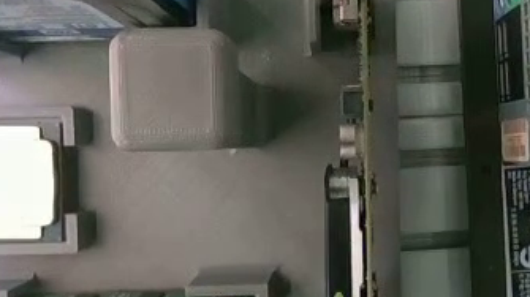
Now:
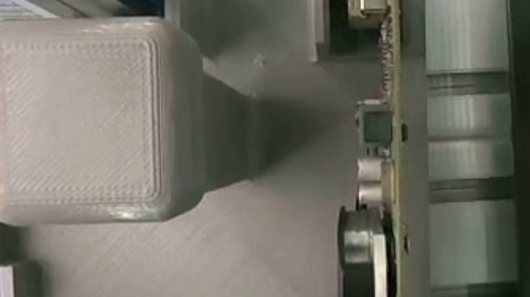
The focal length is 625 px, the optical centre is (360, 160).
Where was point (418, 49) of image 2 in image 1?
[391, 46]
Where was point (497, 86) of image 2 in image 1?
[452, 75]
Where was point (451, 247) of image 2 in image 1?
[417, 202]
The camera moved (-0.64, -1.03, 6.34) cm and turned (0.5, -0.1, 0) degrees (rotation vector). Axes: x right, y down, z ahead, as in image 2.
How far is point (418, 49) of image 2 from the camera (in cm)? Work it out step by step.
In image 1: (391, 46)
Lens distortion: small
With the camera's turn undone = (391, 46) rotated by (-0.5, 0.1, 0) degrees = (392, 52)
Parallax in x = 392 − 418 = -26 px
Pixels from centre = 392 − 360 = 32 px
Depth = (focal length × move right − pixels from centre × move ahead) ÷ parallax = (625 × (-0.64) − 32 × 6.34) ÷ (-26) = (-400 − 202.88) ÷ (-26) = -602.88 ÷ (-26) = 23.2 cm
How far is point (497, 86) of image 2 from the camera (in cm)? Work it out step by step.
In image 1: (452, 75)
Lens distortion: small
With the camera's turn undone = (452, 75) rotated by (-0.5, 0.1, 0) degrees = (453, 81)
Parallax in x = 453 − 497 = -44 px
Pixels from centre = 453 − 360 = 93 px
Depth = (focal length × move right − pixels from centre × move ahead) ÷ parallax = (625 × (-0.64) − 93 × 6.34) ÷ (-44) = (-400 − 589.62) ÷ (-44) = -989.62 ÷ (-44) = 22.5 cm
